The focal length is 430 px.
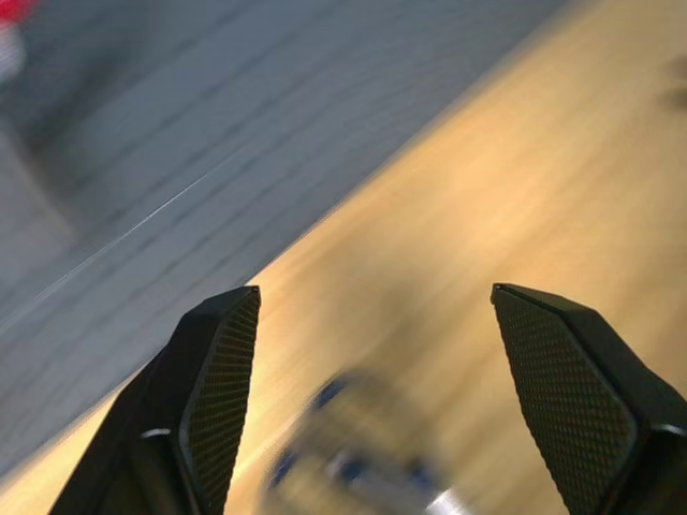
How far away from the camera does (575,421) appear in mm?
70

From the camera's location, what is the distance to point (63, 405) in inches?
10.23

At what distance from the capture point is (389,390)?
231 mm

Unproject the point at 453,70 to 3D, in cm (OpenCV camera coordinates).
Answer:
(7.6, -13.3, 29.4)

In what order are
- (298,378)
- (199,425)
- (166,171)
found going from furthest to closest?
(298,378), (166,171), (199,425)

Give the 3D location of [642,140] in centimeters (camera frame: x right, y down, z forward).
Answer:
(19.7, -8.0, 27.6)

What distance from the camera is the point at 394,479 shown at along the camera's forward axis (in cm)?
20.8

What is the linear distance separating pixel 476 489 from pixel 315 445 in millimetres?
83

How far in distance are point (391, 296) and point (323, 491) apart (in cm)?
11.3

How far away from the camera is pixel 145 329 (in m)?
0.26

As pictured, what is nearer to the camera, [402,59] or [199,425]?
[199,425]

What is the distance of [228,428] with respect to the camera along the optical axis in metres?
0.07

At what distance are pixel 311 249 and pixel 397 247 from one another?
59 millimetres

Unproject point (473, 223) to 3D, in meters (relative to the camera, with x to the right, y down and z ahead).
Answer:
(0.083, -0.023, 0.270)

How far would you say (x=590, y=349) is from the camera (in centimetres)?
6.9

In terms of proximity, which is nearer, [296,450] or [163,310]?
[296,450]

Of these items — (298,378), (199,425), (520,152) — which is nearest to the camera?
(199,425)

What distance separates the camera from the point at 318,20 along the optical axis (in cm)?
20.9

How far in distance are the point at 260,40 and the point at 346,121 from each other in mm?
78

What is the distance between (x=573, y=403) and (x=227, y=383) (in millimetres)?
59

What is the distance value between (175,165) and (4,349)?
0.13m

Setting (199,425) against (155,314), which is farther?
(155,314)

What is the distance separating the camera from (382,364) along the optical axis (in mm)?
239
